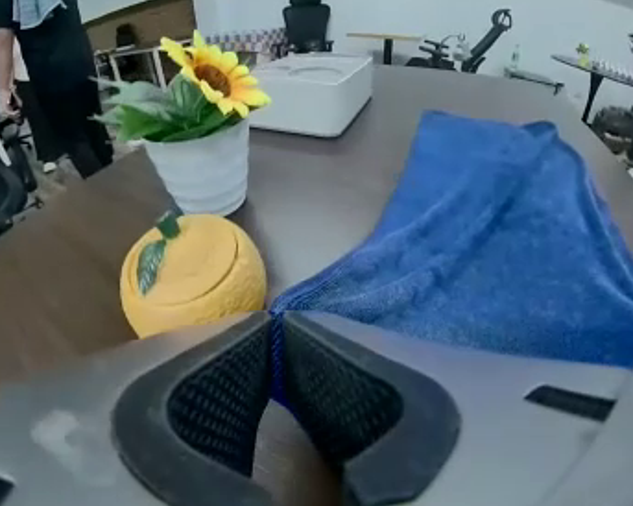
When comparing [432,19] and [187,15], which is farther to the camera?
[187,15]

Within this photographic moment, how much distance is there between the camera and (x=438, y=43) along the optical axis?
6.720 ft

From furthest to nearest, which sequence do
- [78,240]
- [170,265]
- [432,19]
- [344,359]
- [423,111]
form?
[432,19]
[423,111]
[78,240]
[170,265]
[344,359]

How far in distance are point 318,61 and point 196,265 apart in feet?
1.751

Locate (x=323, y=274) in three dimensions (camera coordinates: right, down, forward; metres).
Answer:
(0.006, 0.017, 0.229)

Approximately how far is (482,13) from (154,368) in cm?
318.7

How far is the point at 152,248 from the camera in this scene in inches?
5.84

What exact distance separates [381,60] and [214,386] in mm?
3138

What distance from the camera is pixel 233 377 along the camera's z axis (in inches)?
3.66

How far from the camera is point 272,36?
2241 mm

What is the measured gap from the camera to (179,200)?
24.4 centimetres

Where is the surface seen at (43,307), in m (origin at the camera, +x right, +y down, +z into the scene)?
(-0.240, 0.067, 0.188)

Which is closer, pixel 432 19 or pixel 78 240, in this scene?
pixel 78 240

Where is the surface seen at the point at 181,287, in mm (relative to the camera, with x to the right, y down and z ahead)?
(-73, 21, 145)

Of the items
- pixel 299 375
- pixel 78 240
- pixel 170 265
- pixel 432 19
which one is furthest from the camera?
pixel 432 19

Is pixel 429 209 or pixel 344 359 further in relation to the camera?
pixel 429 209

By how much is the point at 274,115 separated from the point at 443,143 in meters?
0.266

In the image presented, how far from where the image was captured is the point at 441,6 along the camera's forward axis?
188.0 centimetres

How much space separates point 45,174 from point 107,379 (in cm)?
282.4

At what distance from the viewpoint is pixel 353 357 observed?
86 millimetres

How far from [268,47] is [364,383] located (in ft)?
9.879

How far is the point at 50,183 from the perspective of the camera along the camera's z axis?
1.569 meters

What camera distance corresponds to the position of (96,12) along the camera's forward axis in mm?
2479
